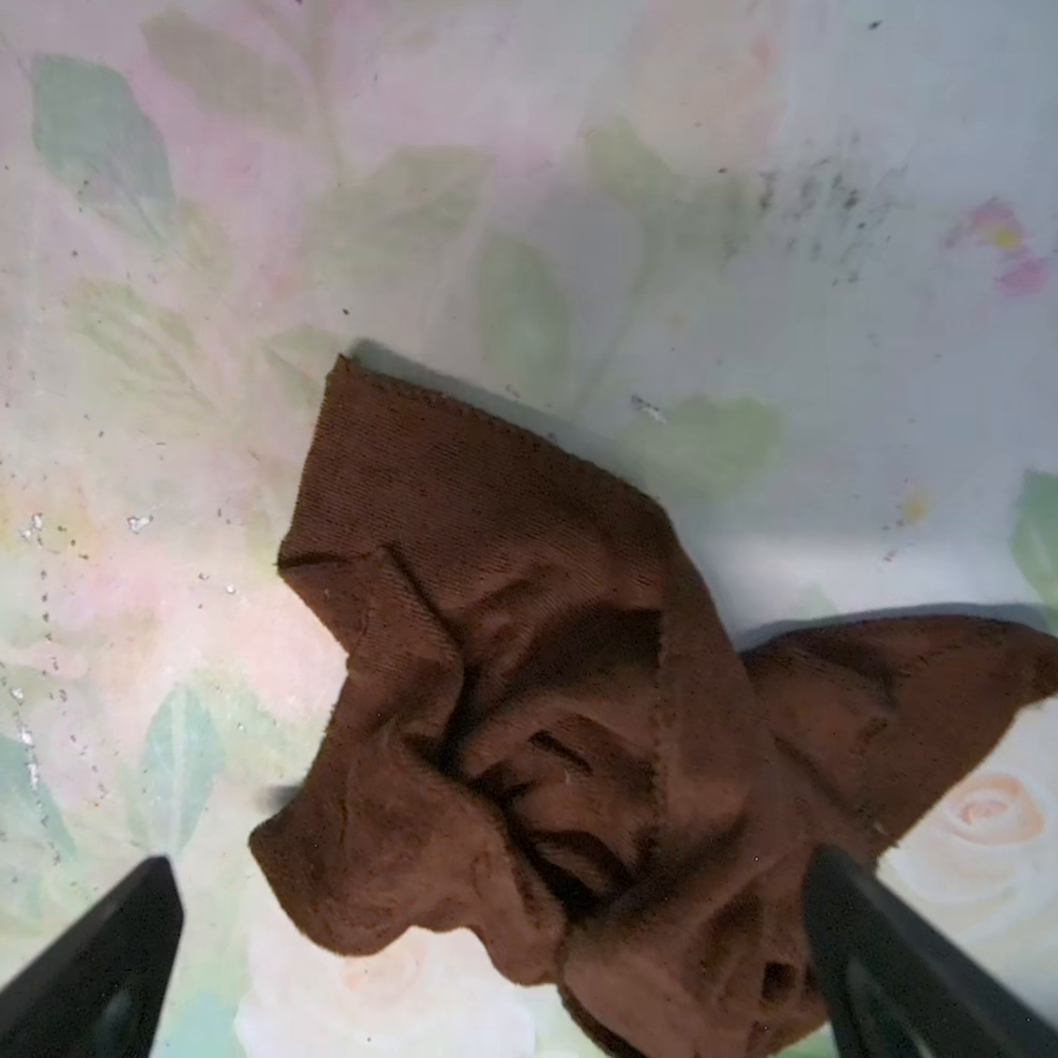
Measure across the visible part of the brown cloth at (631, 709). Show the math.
Real span ≈ 13.0 cm
Edges: (523, 983), (690, 562)
Span in pixels = √((690 − 523)² + (983 − 562)²) = 453 px
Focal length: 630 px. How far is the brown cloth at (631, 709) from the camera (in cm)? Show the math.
Distance from the camera = focal length × real span / span in pixels = 630 × 13.0 / 453 = 18.1 cm
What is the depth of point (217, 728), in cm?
19.6
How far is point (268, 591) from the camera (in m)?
0.190
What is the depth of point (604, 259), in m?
0.176
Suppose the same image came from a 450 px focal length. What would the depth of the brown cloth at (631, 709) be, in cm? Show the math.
Distance from the camera = focal length × real span / span in pixels = 450 × 13.0 / 453 = 12.9 cm
